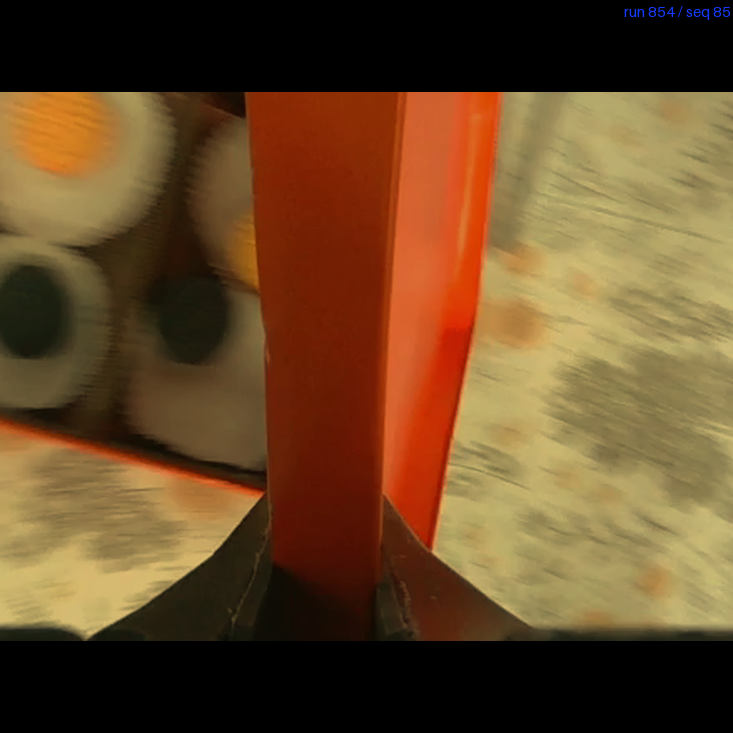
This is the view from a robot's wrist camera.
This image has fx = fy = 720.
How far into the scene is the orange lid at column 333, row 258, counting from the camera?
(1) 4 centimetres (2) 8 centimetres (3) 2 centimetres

(2) 8 centimetres

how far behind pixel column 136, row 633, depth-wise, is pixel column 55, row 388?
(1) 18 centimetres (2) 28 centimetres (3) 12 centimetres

(2) 28 centimetres

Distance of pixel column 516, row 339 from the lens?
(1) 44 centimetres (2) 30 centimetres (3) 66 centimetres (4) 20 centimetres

(1) 44 centimetres

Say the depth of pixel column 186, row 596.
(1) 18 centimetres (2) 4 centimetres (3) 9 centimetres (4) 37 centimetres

(3) 9 centimetres

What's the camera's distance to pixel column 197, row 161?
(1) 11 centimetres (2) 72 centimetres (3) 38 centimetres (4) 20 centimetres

(3) 38 centimetres

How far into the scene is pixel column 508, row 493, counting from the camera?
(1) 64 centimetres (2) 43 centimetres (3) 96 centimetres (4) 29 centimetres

(2) 43 centimetres

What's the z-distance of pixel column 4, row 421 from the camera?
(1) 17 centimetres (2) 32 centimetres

(2) 32 centimetres

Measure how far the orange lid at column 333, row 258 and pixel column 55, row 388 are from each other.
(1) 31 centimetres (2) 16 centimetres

(1) 31 centimetres

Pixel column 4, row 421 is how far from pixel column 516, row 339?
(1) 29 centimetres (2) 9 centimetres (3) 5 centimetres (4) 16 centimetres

(1) 29 centimetres

